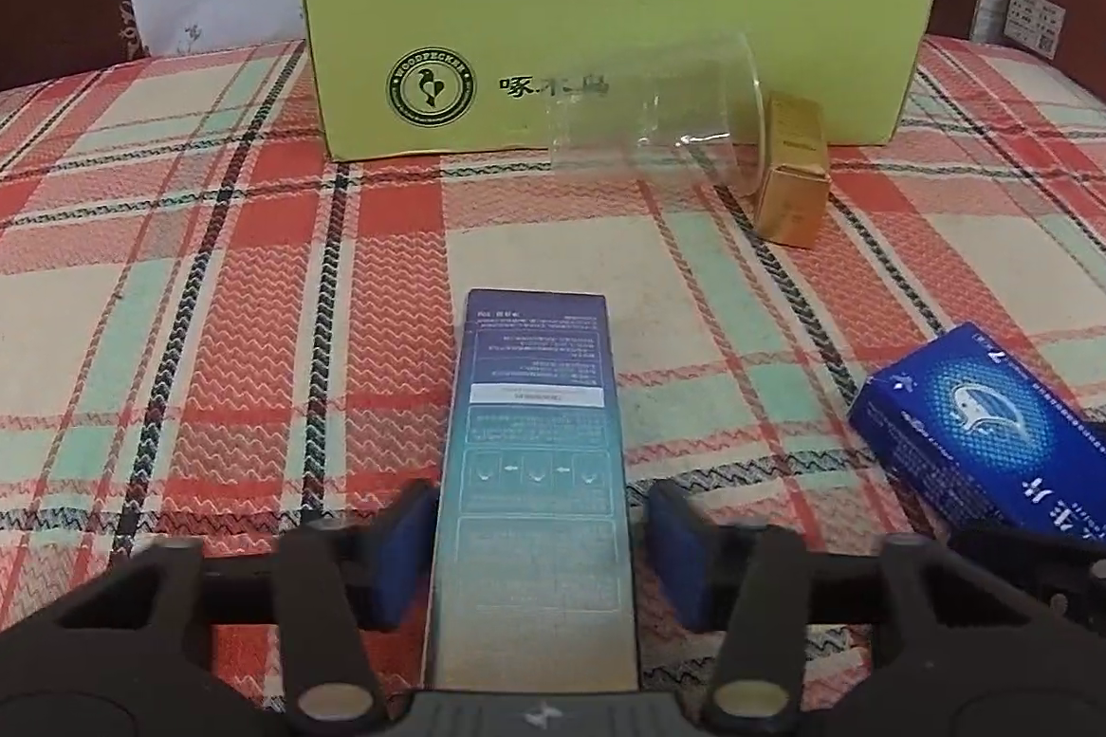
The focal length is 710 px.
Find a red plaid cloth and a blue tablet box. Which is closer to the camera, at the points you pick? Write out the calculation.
Red plaid cloth: pixel (122, 313), depth ≈ 21.5 cm
Blue tablet box: pixel (533, 541), depth ≈ 12.7 cm
Comparison: 12.7 < 21.5
Closer: blue tablet box
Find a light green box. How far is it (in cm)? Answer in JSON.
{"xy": [433, 35], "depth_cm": 25.5}
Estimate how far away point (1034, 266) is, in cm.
25.5
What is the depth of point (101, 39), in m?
0.412
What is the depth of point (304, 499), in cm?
16.6
